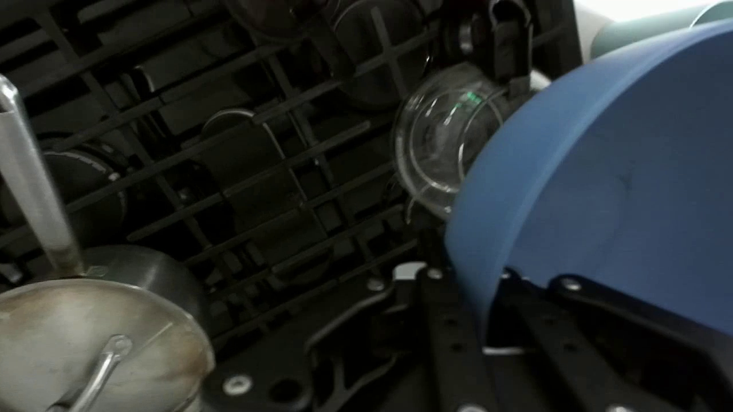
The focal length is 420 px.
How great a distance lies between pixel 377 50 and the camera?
15.96 inches

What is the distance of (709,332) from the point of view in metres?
0.100

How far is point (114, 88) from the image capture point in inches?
15.25

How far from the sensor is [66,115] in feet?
1.302

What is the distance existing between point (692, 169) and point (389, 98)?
0.281m

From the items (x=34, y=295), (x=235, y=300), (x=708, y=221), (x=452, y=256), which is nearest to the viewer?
(x=452, y=256)

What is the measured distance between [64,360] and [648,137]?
424mm

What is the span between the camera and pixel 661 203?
0.208m

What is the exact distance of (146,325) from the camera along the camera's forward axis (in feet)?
1.127

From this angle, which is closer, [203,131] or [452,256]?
[452,256]

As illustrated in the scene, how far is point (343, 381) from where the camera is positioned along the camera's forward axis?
0.108m

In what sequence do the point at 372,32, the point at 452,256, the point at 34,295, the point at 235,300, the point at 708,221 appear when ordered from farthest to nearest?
the point at 235,300 > the point at 372,32 > the point at 34,295 > the point at 708,221 > the point at 452,256

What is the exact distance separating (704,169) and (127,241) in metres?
0.493

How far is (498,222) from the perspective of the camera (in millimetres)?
123

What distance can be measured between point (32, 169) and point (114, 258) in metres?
0.114

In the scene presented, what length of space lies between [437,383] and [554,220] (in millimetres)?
160

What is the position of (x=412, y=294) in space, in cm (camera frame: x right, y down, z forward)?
(1.3, 2.6, 12.5)

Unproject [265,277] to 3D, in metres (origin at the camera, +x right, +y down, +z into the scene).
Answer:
(-0.118, 0.080, 0.482)

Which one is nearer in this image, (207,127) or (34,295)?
(34,295)

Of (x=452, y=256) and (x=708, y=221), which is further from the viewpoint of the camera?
(x=708, y=221)

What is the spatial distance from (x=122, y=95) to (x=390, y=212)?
295 mm

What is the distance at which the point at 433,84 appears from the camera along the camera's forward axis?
0.352 metres

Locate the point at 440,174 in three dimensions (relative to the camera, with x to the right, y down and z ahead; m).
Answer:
(0.062, -0.029, 0.366)
